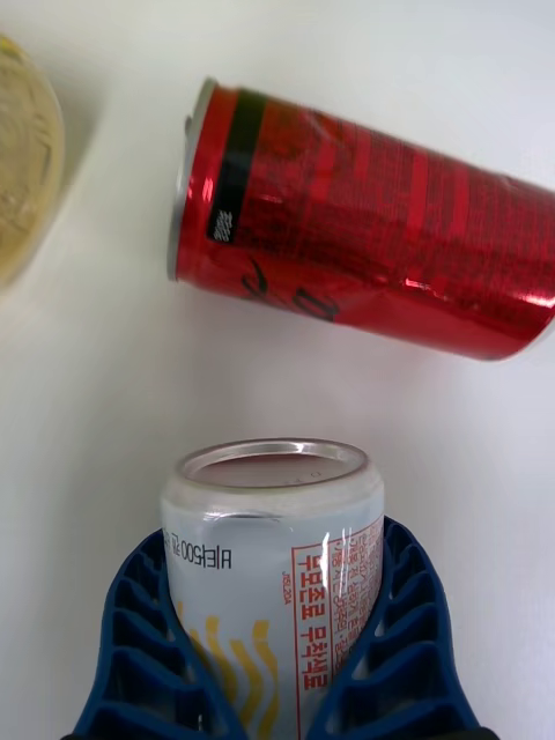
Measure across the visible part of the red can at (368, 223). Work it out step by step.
Physical size: about 4.9 cm
Edges: (341, 323), (392, 137)
Apparent size = sqrt((392 - 341)^2 + (323 - 137)^2) = 193 px
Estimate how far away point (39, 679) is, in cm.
13.2
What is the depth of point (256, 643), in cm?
8.8
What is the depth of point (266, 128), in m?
0.102
